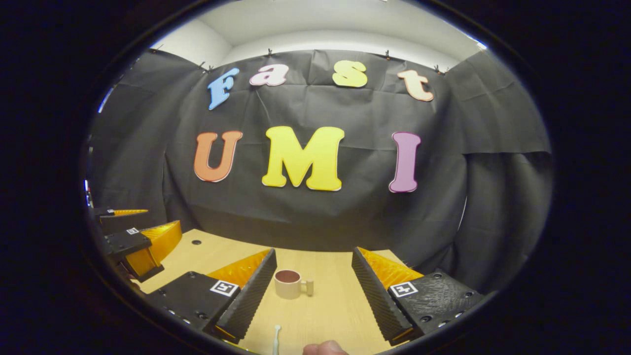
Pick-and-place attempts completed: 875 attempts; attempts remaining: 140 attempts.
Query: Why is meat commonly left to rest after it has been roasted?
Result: Resting allows the meat to retain more of its juices when it is carved.
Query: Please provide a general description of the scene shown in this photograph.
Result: A fisheye view shows a light wooden table in front of a black fabric backdrop, on which large colourful letters spell "Fast UMI". A small beige cup with a dark interior stands on the table between two black and orange gripper jaws. Another black and orange device is visible at the left, and a fingertip and a slender pale object appear near the bottom edge.
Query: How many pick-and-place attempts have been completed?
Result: 875 attempts
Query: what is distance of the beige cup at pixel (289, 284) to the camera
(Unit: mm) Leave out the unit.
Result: 330
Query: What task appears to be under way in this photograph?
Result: The gripper appears to be positioned to pick up a small cup from the table.
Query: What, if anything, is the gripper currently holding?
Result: Nothing; its jaws are open.
